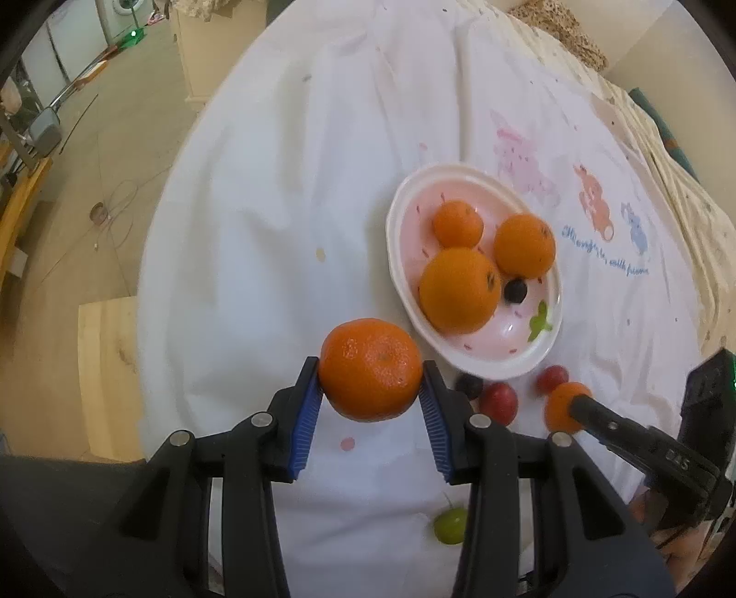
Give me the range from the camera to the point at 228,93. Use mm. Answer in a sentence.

It's 210 mm away.

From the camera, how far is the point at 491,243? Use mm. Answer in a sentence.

The point at 491,243 sits about 260 mm away.

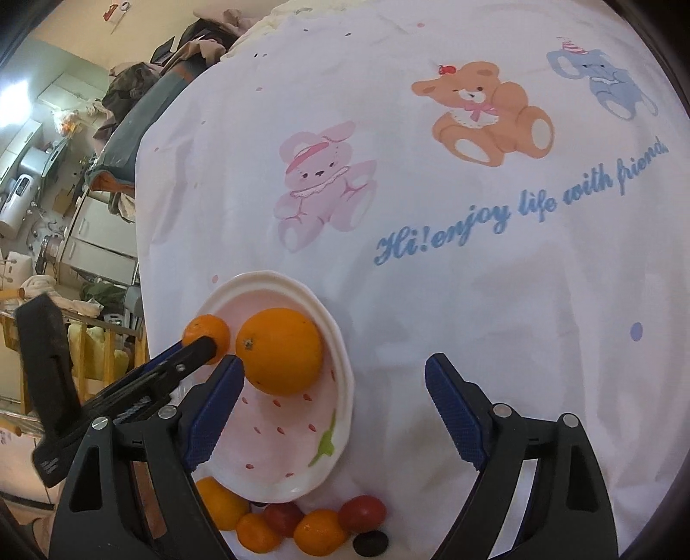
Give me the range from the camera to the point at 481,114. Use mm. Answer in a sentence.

It's 157 mm away.

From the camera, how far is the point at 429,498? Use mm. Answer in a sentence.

The point at 429,498 sits about 117 mm away.

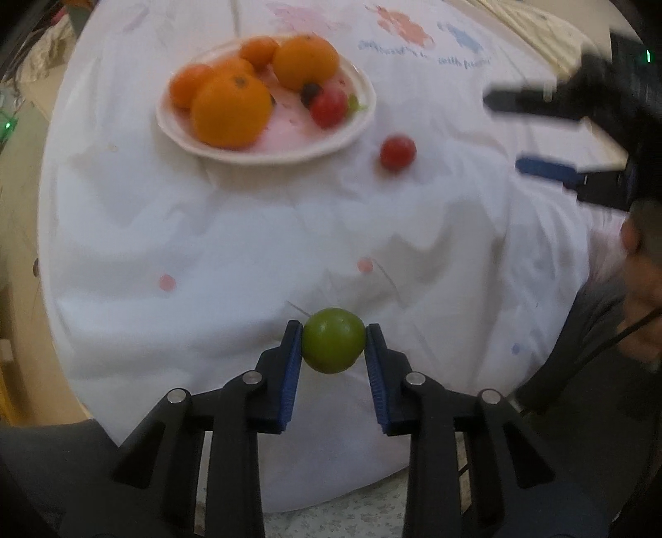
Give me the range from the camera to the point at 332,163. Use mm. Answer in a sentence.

It's 190 mm away.

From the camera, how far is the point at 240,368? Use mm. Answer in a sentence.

The point at 240,368 sits about 132 mm away.

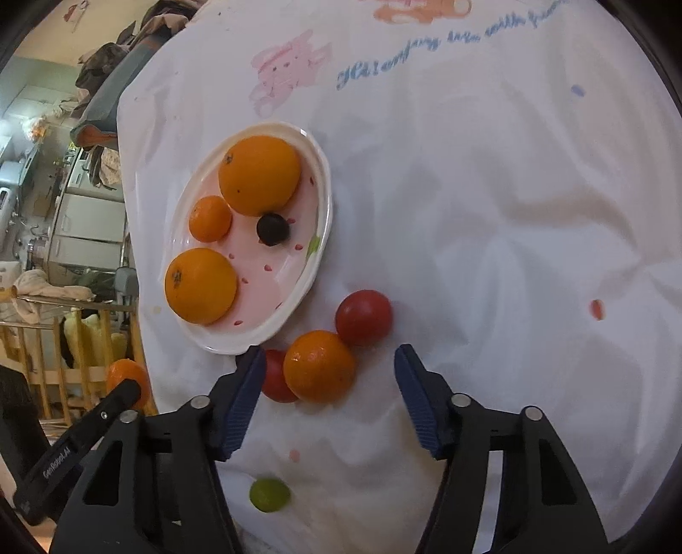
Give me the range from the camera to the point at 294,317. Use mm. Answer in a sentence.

It's 178 mm away.

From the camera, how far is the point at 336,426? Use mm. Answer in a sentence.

The point at 336,426 sits about 146 mm away.

